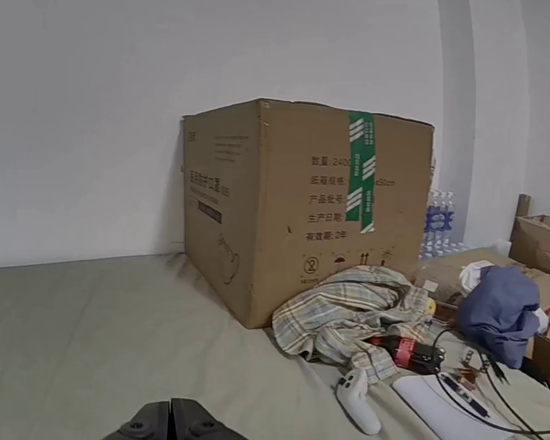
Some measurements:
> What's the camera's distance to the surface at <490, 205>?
193.3 cm.
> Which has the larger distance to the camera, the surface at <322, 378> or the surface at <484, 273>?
The surface at <484, 273>.
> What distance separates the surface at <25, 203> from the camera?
98.2 cm.
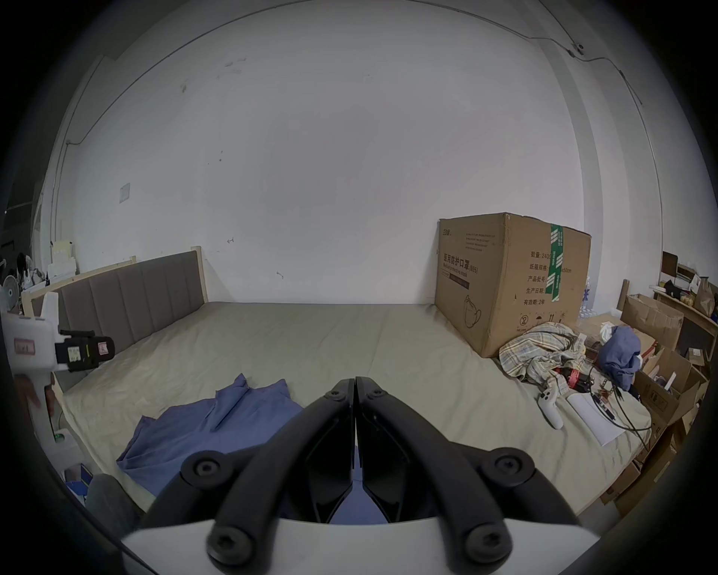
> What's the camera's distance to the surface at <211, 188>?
105.6 cm.
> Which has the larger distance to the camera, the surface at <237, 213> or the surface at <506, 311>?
The surface at <237, 213>.
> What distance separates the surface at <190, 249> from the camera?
115.3 cm.
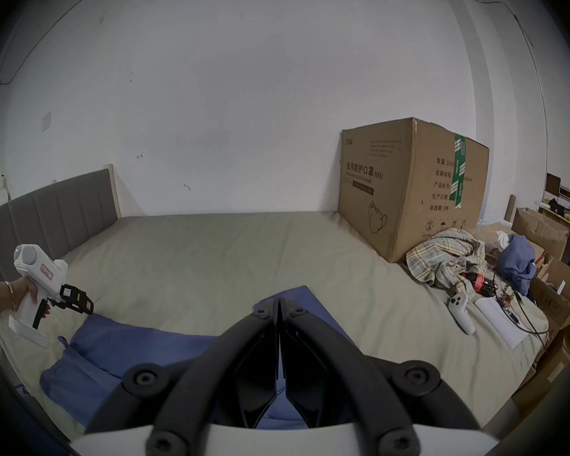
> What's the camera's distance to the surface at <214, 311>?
41.1 cm.
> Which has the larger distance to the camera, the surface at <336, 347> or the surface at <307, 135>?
The surface at <307, 135>.
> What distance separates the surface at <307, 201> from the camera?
113.3 cm.
